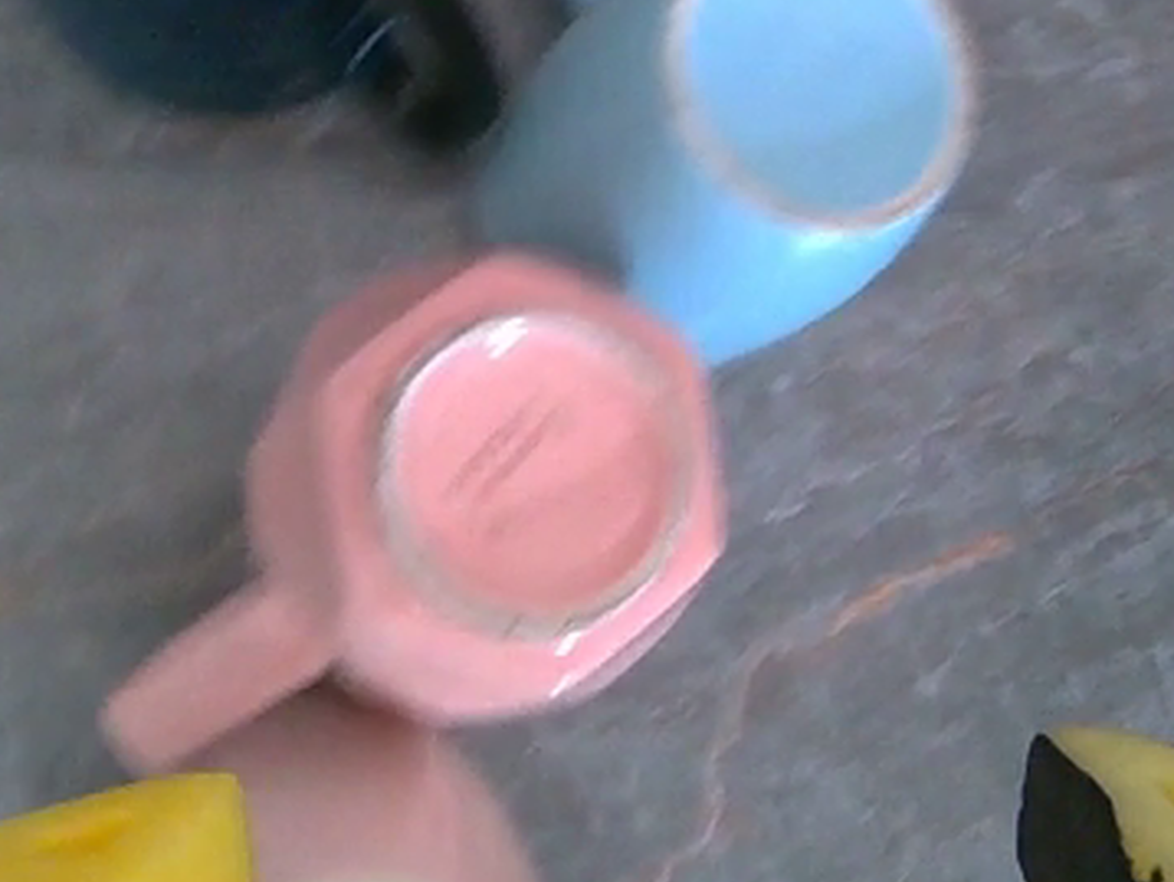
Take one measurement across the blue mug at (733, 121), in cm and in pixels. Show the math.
True span ≈ 7.7 cm
Edges: (557, 49), (936, 205)
Apparent span = √((936 − 557)² + (205 − 49)²) = 410 px
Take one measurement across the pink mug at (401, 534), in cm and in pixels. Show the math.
True span ≈ 6.6 cm
Edges: (366, 289), (429, 721)
Apparent span = √((429 − 366)² + (721 − 289)²) = 437 px
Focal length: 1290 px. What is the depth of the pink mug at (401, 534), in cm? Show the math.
Distance from the camera = focal length × true span ÷ apparent span = 1290 × 6.6 ÷ 437 = 19.5 cm
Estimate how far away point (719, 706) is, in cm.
30.2
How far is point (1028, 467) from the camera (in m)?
0.333
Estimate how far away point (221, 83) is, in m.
0.273
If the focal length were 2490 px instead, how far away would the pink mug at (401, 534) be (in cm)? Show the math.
Distance from the camera = focal length × true span ÷ apparent span = 2490 × 6.6 ÷ 437 = 37.6 cm
